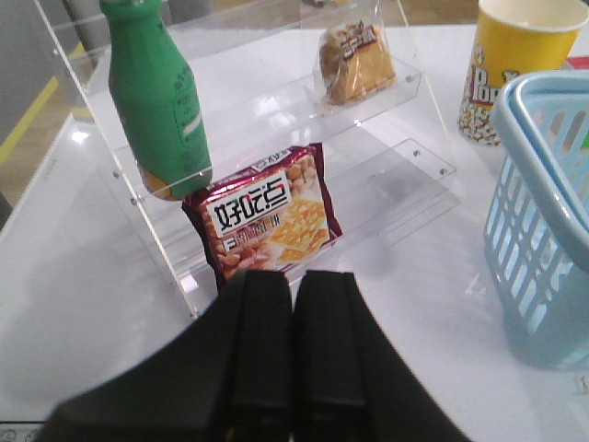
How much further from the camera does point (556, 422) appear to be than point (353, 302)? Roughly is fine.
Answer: ~27 cm
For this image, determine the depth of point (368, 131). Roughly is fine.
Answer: ~65 cm
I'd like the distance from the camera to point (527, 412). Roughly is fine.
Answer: ~38 cm
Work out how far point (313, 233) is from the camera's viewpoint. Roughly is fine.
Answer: ~46 cm
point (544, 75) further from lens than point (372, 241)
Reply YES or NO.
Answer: NO
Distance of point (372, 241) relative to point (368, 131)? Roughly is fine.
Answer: ~21 cm
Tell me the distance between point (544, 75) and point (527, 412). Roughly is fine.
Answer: ~29 cm
